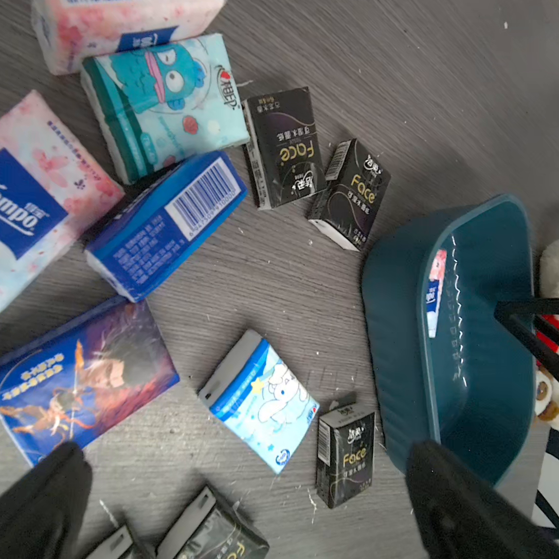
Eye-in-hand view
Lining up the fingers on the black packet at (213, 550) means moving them one inch left and six inches down.
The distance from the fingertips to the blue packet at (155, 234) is four inches.
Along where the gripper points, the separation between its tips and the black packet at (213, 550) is two inches.
